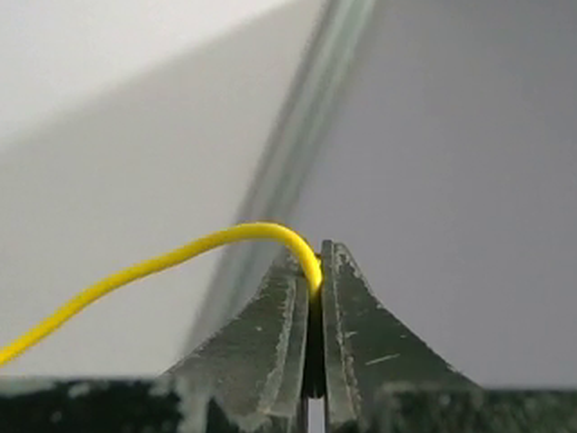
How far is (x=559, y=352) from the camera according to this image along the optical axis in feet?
1.29

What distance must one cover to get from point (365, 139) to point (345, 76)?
0.08 metres

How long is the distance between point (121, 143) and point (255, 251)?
15.9 centimetres

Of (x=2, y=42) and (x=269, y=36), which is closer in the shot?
(x=2, y=42)

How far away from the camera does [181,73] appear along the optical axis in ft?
2.02

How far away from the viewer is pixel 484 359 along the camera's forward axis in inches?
17.14

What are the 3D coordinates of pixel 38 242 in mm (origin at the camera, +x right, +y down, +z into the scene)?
(-211, 21, 608)

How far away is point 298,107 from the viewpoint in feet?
2.15

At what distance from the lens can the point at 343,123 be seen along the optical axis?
636mm

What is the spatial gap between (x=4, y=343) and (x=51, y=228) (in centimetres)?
10.6

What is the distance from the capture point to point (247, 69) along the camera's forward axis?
636 mm

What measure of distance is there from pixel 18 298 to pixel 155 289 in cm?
11.6

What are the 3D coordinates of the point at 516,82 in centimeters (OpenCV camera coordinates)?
(15.8, -9.3, 47.8)

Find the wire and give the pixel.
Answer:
[134, 271]

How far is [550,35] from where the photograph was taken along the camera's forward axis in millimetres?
464

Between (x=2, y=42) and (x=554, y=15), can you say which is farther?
(x=2, y=42)

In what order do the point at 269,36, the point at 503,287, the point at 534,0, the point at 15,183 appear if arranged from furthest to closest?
the point at 269,36, the point at 15,183, the point at 534,0, the point at 503,287

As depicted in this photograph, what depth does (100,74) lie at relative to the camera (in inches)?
23.22
